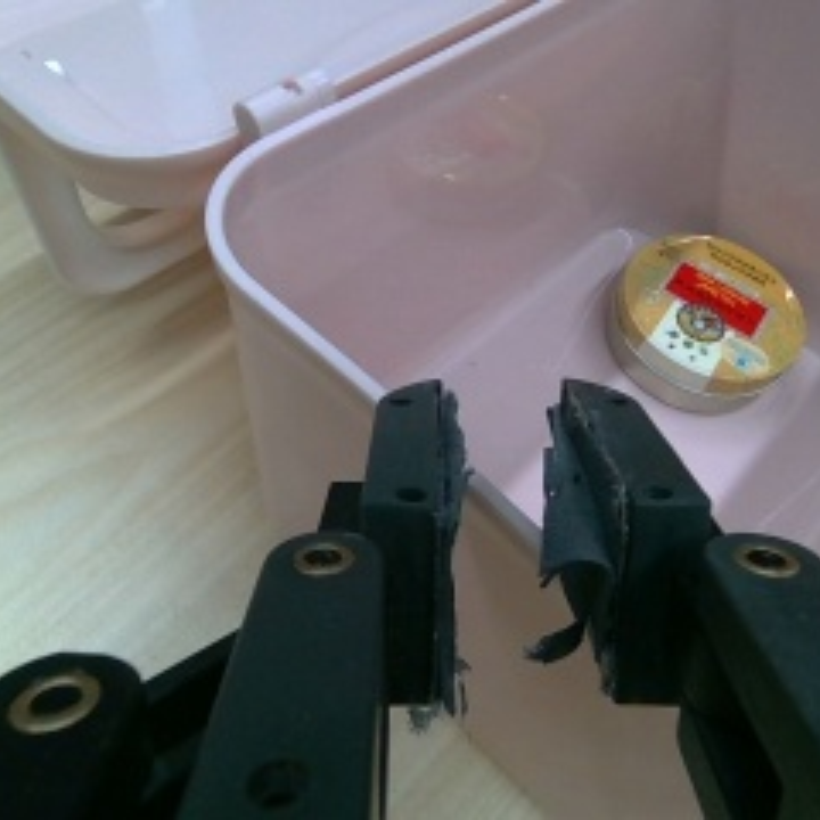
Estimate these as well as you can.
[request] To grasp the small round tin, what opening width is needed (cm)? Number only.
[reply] 6.8
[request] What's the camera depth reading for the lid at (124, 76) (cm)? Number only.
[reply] 20.2
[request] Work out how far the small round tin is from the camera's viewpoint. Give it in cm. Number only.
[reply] 26.6
